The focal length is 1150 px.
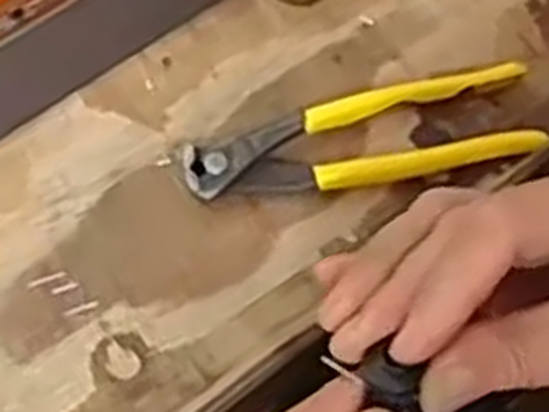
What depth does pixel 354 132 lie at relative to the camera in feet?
1.81

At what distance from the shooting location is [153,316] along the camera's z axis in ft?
1.72

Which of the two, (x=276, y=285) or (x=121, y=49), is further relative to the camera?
(x=121, y=49)

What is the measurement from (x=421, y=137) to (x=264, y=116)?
0.251 feet

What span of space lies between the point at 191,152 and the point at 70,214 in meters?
0.06

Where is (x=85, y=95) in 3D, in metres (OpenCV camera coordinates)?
(-0.093, -0.055, 0.574)

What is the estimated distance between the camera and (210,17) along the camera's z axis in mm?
587

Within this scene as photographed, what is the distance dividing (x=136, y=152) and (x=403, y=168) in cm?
12.9

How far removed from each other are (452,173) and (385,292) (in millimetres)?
219

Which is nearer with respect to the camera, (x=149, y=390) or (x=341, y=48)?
(x=149, y=390)

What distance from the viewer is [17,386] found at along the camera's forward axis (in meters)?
0.52

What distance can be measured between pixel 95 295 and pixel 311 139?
0.12 meters

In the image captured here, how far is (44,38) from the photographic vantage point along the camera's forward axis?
585 mm

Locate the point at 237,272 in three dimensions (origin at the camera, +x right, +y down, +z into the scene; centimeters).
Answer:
(-1.7, 3.0, 52.9)

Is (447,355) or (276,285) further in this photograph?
(276,285)

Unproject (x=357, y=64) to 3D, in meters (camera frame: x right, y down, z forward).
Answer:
(0.041, -0.071, 0.570)

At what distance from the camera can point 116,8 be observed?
1.933ft

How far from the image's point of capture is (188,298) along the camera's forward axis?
526mm

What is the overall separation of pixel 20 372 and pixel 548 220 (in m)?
0.28

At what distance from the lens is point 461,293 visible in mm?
309

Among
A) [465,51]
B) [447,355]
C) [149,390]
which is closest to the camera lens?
[447,355]

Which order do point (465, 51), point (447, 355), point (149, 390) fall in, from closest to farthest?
1. point (447, 355)
2. point (149, 390)
3. point (465, 51)

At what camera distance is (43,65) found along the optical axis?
582mm
